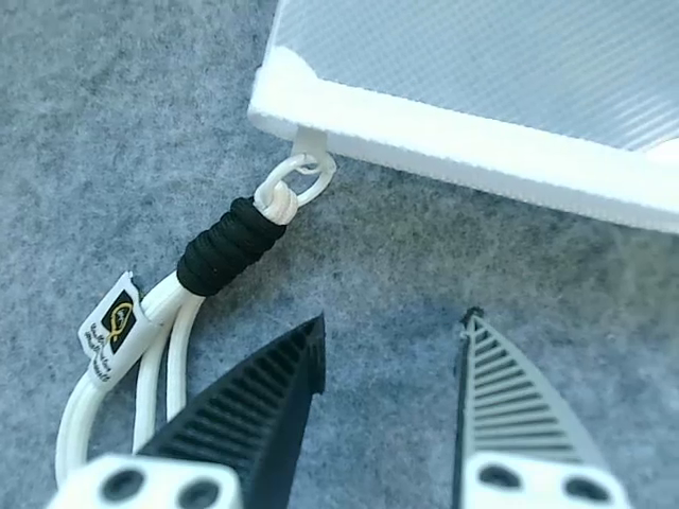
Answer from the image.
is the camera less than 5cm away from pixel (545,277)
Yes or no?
no

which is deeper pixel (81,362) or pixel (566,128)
Pixel (81,362), by depth.

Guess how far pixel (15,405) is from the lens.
Its depth is about 16.5cm.

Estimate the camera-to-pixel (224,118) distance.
Around 15.0cm.

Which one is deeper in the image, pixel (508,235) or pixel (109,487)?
The more distant is pixel (508,235).

